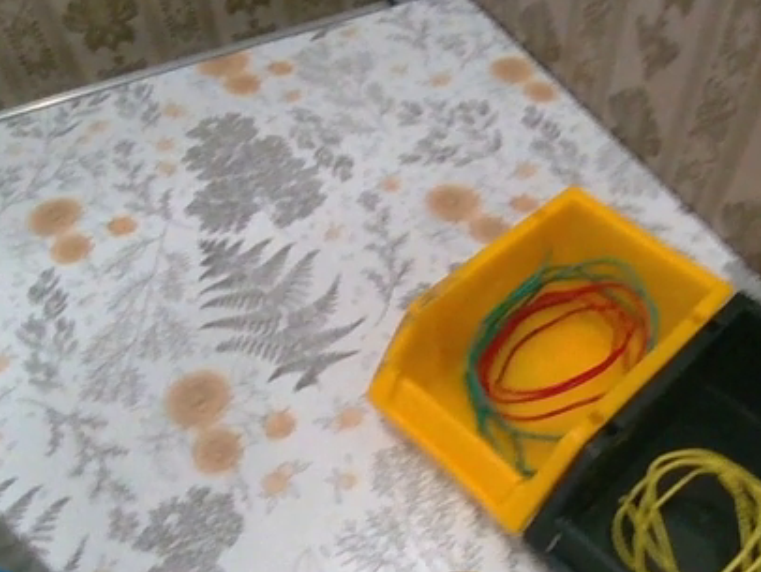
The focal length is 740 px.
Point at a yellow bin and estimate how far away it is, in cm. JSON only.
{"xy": [418, 389], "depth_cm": 41.3}
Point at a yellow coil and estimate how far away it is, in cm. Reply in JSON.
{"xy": [756, 569], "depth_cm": 37.4}
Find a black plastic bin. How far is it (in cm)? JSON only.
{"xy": [756, 391], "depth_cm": 43.6}
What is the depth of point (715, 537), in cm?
40.2
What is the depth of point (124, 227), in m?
0.552
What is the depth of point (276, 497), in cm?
42.2
